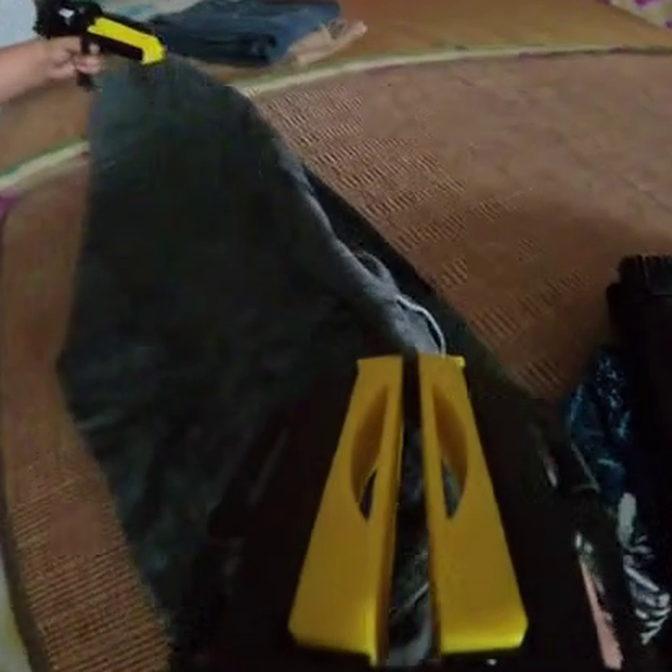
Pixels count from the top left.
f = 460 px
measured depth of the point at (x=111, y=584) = 29.0 centimeters
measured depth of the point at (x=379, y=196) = 52.9 centimeters
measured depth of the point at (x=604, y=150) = 60.2 centimeters
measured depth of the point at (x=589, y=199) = 51.8 centimeters
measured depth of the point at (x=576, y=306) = 40.2 centimeters
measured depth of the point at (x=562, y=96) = 73.1 centimeters
